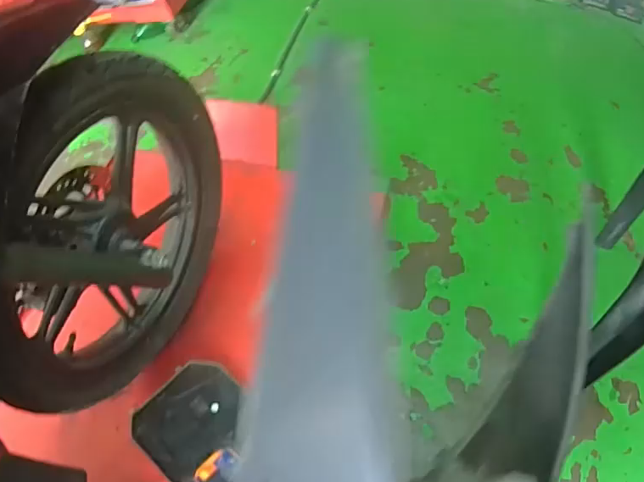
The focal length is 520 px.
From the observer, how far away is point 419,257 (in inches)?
40.03

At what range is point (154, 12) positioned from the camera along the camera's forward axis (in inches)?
54.41

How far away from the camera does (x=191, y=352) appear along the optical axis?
0.784m

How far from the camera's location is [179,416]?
73.3 cm

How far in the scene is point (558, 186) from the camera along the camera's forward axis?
1.090 meters

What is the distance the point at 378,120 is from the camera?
1185 mm

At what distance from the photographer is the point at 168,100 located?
0.616 meters

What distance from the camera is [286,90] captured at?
132.0cm

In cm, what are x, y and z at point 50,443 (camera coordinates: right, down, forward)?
(-43.3, 32.1, 71.0)

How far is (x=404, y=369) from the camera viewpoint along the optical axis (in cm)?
89.2

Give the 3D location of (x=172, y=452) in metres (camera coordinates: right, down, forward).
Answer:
(-0.216, 0.312, 0.700)
